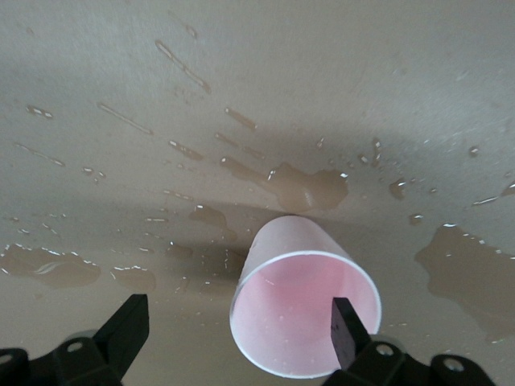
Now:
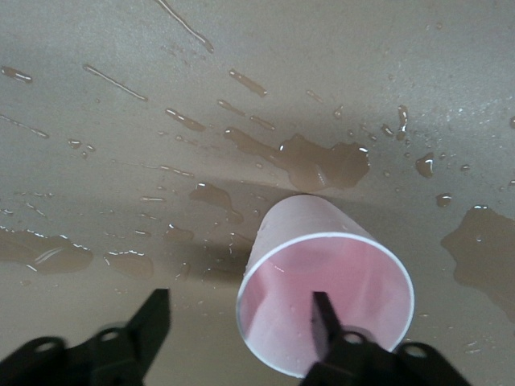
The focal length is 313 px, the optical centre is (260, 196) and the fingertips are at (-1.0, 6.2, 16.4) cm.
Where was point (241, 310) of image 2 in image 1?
[234, 319]
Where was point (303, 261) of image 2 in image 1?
[290, 276]
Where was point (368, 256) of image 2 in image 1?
[346, 270]
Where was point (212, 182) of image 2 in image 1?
[209, 205]
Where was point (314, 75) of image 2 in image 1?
[298, 112]
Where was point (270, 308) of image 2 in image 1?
[261, 317]
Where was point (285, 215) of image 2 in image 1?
[273, 234]
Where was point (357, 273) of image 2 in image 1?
[338, 285]
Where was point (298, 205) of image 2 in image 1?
[286, 225]
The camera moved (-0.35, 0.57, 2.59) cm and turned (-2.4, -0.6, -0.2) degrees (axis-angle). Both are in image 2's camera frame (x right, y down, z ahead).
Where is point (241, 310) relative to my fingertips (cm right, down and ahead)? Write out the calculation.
Match in image 1: (234, 319)
Lens distortion: small
Without the rotation = (234, 319) rotated by (2.4, 0.6, 0.2) degrees = (237, 304)
Parallax in y = 304 - 310 = -6 px, too small to triangulate
Depth by eye ~ 13.6 cm
Right of the camera = (x - centre x) * depth / focal length = (241 - 260) * 13.6 / 313 = -0.8 cm
Down from the camera = (y - centre y) * depth / focal length = (310 - 196) * 13.6 / 313 = 5.0 cm
Offset = (right, down, depth) - fingertips = (-0.8, 5.0, 13.6) - (-1.0, 6.2, 16.4) = (0.2, -1.2, -2.8) cm
Would closing now pinch that exact spot? maybe
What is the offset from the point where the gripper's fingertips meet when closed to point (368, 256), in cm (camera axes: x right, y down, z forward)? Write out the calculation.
Match in image 1: (346, 270)
Lens distortion: small
Without the rotation = (346, 270) rotated by (2.4, 0.6, 0.2) degrees = (349, 257)
Parallax in x = 349 - 368 = -19 px
Pixels from centre = 349 - 260 = 89 px
Depth = (focal length * move right - pixels from centre * move ahead) / parallax = (313 * (-0.35) - 89 * 2.59) / (-19) = (-109.55 - 230.51) / (-19) = -340.06 / (-19) = 17.9 cm
Right of the camera = (x - centre x) * depth / focal length = (368 - 260) * 17.9 / 313 = 6.2 cm
Down from the camera = (y - centre y) * depth / focal length = (256 - 196) * 17.9 / 313 = 3.4 cm
Offset = (right, down, depth) - fingertips = (6.2, 3.4, 17.9) - (-1.0, 6.2, 16.4) = (7.2, -2.8, 1.5) cm
Would closing now pinch that exact spot? no
